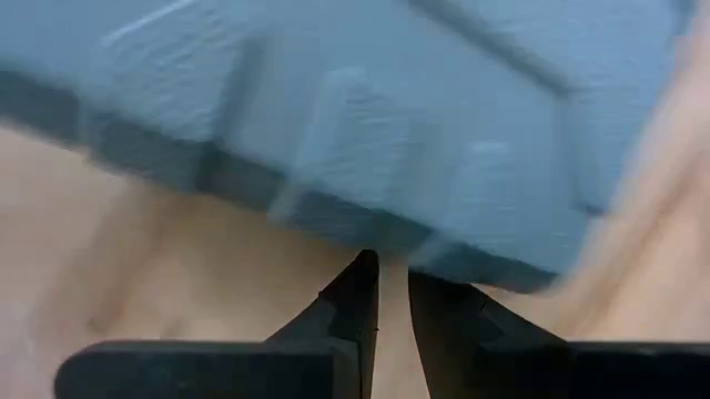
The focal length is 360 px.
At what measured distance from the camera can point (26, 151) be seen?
82 millimetres

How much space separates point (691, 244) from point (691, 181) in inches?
1.29

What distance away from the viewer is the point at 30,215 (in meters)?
0.08

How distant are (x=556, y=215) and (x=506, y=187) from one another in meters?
0.01

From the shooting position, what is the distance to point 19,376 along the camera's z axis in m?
0.09

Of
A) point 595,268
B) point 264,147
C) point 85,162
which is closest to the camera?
point 264,147

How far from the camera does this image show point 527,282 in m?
0.07

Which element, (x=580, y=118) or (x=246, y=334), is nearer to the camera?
(x=580, y=118)

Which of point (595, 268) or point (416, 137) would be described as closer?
point (416, 137)

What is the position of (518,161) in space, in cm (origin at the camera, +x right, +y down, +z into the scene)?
(2.9, -0.8, 6.4)

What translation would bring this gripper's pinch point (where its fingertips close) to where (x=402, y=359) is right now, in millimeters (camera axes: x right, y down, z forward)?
(6, 37, 18)

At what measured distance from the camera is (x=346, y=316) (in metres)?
0.07

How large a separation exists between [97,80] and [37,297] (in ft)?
0.24

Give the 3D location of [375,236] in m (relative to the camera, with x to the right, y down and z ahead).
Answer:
(0.003, 0.006, 0.063)

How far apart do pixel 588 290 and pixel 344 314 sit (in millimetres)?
137

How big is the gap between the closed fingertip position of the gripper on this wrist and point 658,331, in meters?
0.16

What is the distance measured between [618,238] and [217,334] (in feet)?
0.54

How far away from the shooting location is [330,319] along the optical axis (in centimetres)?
6.4

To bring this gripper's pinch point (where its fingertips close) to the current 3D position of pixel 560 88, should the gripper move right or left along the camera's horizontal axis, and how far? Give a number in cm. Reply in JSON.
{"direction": "right", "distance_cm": 2.7}

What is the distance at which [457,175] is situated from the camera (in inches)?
2.41

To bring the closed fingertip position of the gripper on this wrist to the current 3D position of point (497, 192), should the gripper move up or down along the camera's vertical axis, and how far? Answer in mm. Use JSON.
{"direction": "up", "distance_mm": 21}

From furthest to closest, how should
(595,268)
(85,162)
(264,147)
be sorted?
(595,268), (85,162), (264,147)

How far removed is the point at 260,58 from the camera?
5.0cm

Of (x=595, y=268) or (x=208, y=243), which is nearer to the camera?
(x=208, y=243)

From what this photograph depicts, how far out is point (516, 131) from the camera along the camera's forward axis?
64 millimetres

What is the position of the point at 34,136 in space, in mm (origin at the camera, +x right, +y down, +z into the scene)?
(-74, -15, 82)

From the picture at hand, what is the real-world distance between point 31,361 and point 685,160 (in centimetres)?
24.8
